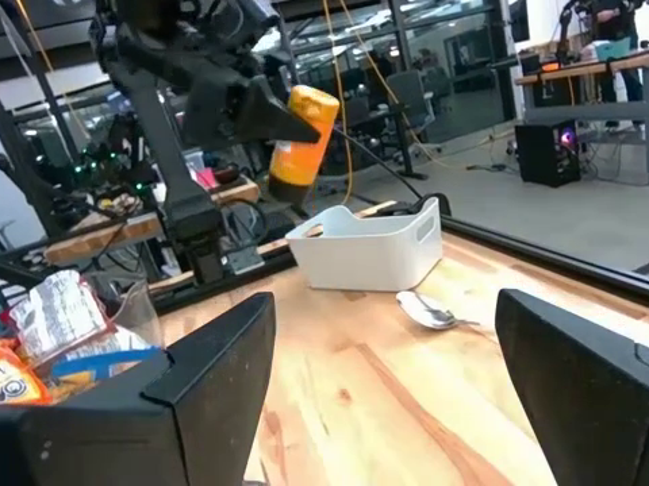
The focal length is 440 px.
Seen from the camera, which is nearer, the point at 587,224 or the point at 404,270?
the point at 404,270

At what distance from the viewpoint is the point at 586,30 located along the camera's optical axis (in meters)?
3.149

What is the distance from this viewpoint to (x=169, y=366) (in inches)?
2.77

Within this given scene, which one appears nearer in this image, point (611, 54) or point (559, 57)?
point (611, 54)

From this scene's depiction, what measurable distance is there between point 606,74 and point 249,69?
318.4 cm

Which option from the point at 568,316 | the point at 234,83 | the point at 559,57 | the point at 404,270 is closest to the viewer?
the point at 568,316

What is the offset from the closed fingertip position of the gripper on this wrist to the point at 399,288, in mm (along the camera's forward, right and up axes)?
(438, 77, -39)

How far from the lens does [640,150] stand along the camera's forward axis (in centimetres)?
325.8

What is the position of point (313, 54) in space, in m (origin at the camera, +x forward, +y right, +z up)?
(4.502, -0.112, 1.931)

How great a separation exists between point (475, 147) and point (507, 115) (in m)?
0.617

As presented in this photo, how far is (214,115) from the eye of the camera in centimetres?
36.7

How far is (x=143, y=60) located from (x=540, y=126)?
340.6 cm

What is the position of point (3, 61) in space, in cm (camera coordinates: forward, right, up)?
(327.1, -229.7, 130.3)

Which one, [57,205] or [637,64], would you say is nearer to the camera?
[57,205]

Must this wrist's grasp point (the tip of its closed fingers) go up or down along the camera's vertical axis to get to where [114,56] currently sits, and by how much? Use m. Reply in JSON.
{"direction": "up", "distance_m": 0.282}

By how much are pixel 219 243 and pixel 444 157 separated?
4.728 m

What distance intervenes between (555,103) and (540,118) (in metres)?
0.209

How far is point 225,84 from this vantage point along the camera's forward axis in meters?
0.361

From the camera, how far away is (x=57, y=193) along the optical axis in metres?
1.862

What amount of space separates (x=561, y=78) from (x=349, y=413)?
3691mm

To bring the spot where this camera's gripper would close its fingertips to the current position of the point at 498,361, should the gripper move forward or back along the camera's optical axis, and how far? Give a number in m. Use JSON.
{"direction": "forward", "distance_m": 0.265}

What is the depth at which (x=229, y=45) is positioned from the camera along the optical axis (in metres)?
0.412

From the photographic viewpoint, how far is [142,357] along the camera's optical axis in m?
0.537

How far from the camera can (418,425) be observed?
13.11 inches

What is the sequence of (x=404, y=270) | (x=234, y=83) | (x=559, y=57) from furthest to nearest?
(x=559, y=57)
(x=404, y=270)
(x=234, y=83)

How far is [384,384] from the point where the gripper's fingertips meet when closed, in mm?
305

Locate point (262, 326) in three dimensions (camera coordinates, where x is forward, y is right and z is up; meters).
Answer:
(0.093, -0.013, -0.017)
